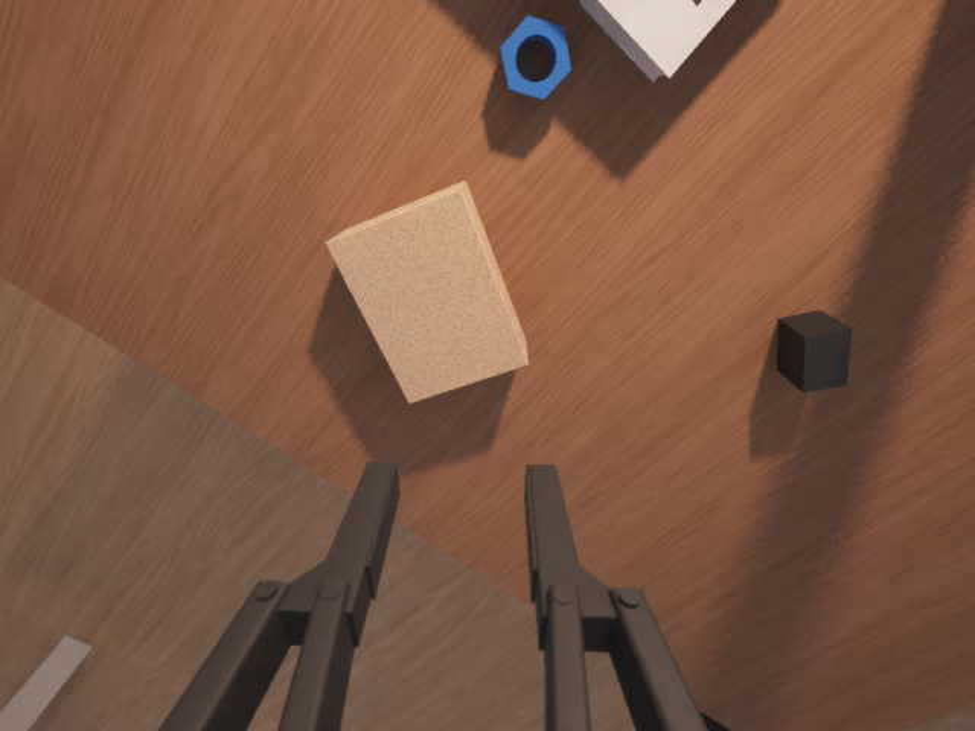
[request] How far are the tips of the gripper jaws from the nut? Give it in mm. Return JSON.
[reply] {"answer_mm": 266}
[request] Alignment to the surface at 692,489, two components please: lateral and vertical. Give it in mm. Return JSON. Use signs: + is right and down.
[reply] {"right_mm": 198, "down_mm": 220}
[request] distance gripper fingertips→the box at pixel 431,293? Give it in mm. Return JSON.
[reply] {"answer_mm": 195}
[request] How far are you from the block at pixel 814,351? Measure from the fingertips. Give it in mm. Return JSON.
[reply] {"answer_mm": 316}
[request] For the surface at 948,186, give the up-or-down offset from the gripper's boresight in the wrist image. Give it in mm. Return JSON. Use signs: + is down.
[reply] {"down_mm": -50}
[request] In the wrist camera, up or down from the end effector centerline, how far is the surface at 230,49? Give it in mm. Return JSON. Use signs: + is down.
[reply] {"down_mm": -131}
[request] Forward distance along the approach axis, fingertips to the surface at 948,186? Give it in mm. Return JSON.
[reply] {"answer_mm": 241}
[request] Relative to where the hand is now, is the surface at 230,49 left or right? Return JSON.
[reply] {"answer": "left"}
